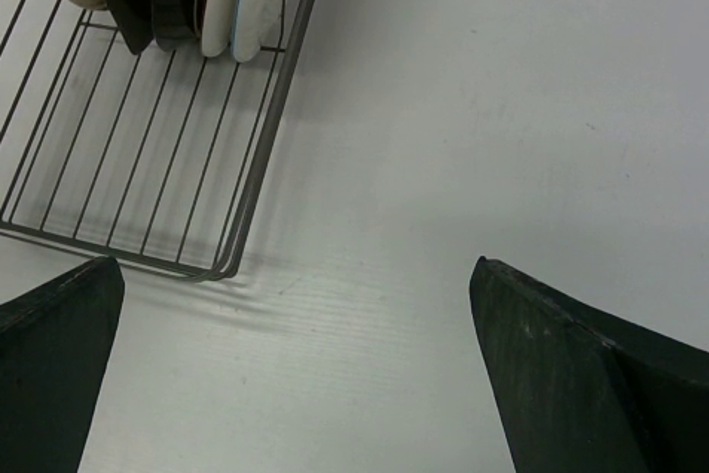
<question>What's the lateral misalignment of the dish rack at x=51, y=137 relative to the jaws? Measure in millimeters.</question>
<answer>215 millimeters to the left</answer>
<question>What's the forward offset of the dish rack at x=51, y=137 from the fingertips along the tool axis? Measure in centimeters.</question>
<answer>28.8 centimeters</answer>
